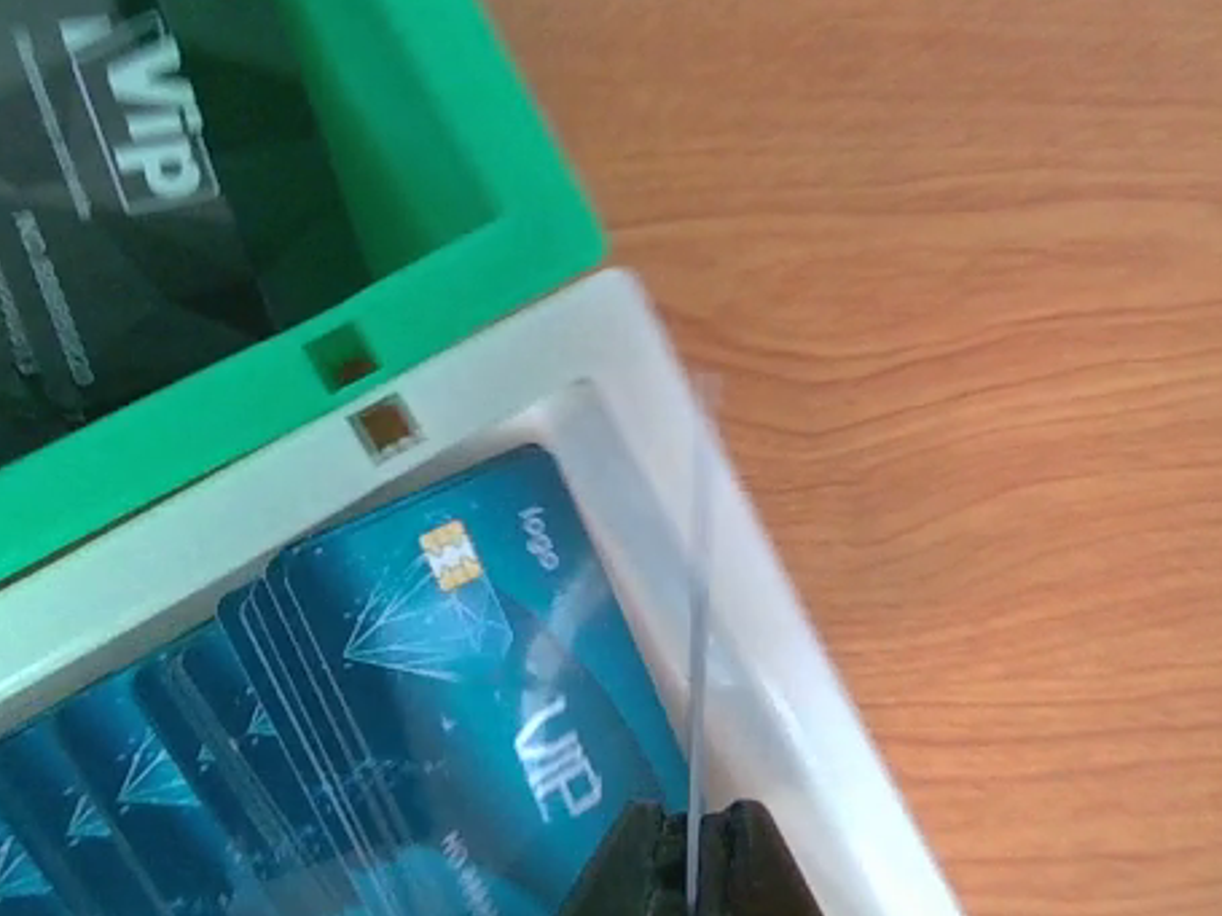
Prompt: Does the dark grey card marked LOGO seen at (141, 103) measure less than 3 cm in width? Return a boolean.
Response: True

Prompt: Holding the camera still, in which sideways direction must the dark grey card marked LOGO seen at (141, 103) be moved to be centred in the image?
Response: right

